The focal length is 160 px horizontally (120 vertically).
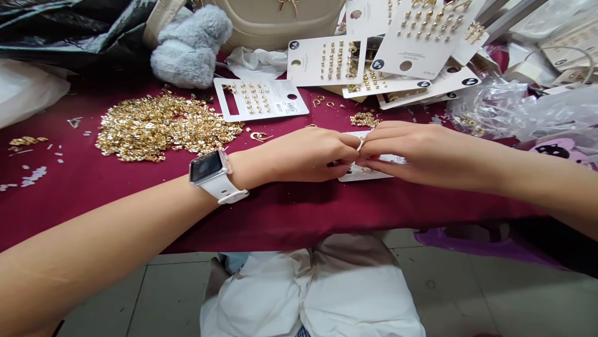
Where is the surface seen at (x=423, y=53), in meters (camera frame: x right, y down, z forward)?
(0.153, -0.187, 0.186)

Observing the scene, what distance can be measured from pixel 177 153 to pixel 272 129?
11.2 centimetres

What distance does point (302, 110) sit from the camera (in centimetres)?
20.6

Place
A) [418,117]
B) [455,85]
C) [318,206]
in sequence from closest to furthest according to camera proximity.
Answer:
[318,206]
[455,85]
[418,117]

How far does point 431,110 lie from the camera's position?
0.852ft

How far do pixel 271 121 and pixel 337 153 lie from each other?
0.392 feet

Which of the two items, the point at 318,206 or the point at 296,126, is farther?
the point at 296,126

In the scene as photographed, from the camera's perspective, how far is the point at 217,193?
0.369ft

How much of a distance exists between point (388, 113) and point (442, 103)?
123 millimetres

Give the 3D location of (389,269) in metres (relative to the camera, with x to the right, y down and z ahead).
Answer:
(0.153, 0.225, 0.274)

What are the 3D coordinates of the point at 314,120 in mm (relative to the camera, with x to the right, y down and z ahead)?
(21, -89, 215)

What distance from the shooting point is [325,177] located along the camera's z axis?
0.506 ft

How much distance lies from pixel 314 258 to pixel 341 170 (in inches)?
10.02

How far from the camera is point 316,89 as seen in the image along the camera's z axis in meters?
0.24

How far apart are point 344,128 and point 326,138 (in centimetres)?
11.1

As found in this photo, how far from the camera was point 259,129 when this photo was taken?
0.642 feet

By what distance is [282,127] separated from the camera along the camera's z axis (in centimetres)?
20.1

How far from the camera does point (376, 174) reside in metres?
0.19

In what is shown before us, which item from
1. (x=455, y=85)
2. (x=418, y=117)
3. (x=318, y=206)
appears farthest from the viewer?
(x=418, y=117)

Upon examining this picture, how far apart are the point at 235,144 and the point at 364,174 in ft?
0.52

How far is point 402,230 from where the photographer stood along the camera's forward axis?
93.5cm

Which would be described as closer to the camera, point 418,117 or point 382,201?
point 382,201
